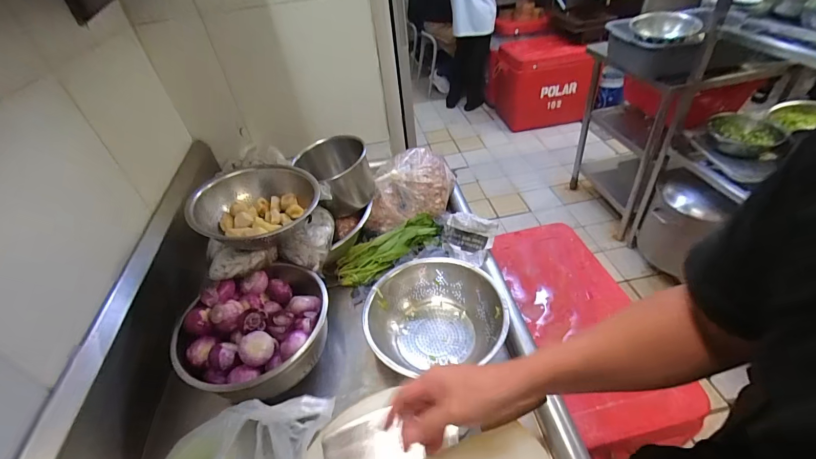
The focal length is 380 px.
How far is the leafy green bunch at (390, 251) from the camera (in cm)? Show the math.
Edge pixels: (337, 281), (433, 218)
Actual size ~ 27.0 cm
Size in pixels = sqrt((433 - 337)**2 + (281 - 218)**2) = 115 px
Distance = focal length * actual size / size in pixels = 380 * 27.0 / 115 = 89.2 cm
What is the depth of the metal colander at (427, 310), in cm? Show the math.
Edge pixels: (361, 317), (509, 317)
Actual size ~ 27.4 cm
Size in pixels = 509 - 361 = 148 px
Distance = focal length * actual size / size in pixels = 380 * 27.4 / 148 = 70.4 cm
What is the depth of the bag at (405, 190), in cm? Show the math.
Edge pixels: (374, 184), (454, 184)
Actual size ~ 20.5 cm
Size in pixels = 454 - 374 = 80 px
Distance = focal length * actual size / size in pixels = 380 * 20.5 / 80 = 97.4 cm
